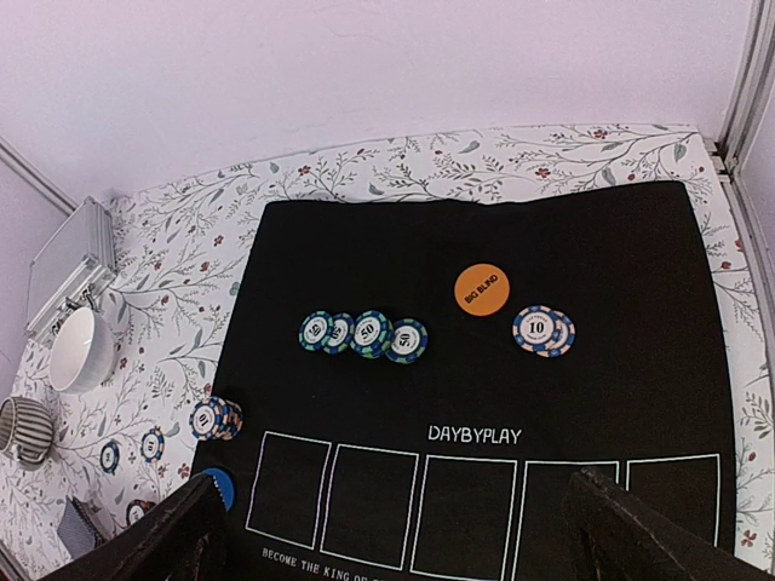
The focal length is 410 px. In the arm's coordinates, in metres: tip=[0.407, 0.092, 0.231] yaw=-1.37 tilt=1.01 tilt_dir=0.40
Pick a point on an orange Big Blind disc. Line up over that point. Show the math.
Orange Big Blind disc: at (483, 289)
Going straight down, the gripper lands at: (484, 503)
Error right in the image: about 0.017 m
Error up in the image: about 0.176 m
Image right, in the arm's axes = (cos(yaw), sin(yaw)) = (cos(-1.37), sin(-1.37)) = (0.199, -0.980)
Image up, in the arm's axes = (-sin(yaw), cos(yaw)) = (0.980, 0.199)
Move = error right * image right + error up * image up = 0.017 * (0.199, -0.980) + 0.176 * (0.980, 0.199) = (0.176, 0.018) m
Target = tip + move = (0.407, 0.092) + (0.176, 0.018) = (0.583, 0.110) m
Length of the move = sqrt(0.176^2 + 0.018^2) = 0.177 m
Lined up before the move (within 0.02 m)? 0.177 >= 0.02, so no
